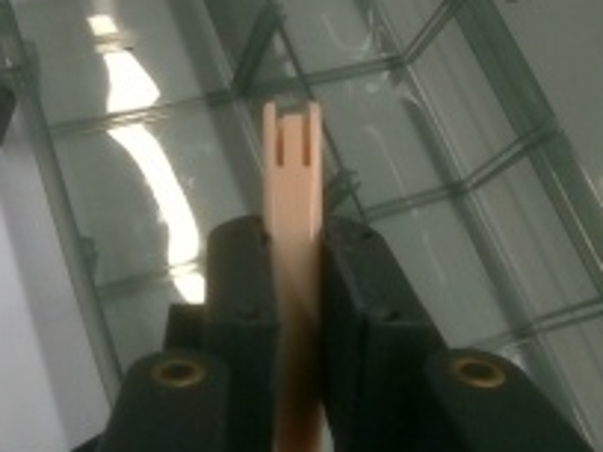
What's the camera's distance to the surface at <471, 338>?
194 mm

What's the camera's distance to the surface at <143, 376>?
67 mm

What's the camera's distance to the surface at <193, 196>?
181 mm

